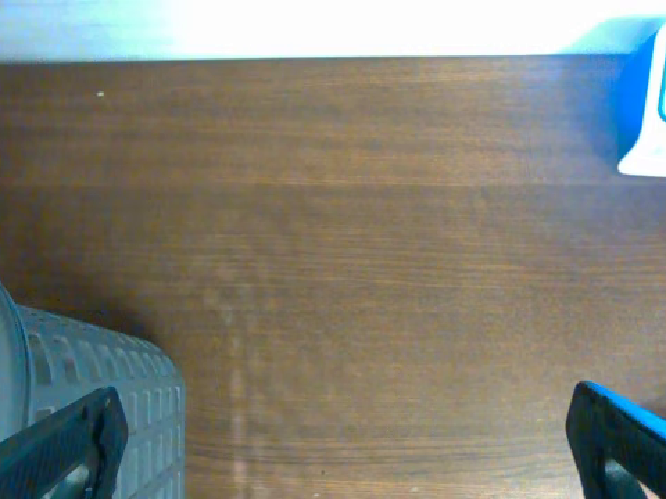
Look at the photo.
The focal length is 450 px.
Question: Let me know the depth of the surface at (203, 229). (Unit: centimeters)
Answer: 47.1

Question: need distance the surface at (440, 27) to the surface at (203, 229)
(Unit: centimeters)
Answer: 31.9

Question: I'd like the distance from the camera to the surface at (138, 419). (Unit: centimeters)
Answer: 31.5

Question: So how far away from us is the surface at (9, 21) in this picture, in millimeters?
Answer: 475

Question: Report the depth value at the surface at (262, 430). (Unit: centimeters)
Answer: 42.1

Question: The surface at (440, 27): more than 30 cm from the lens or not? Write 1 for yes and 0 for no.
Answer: 1

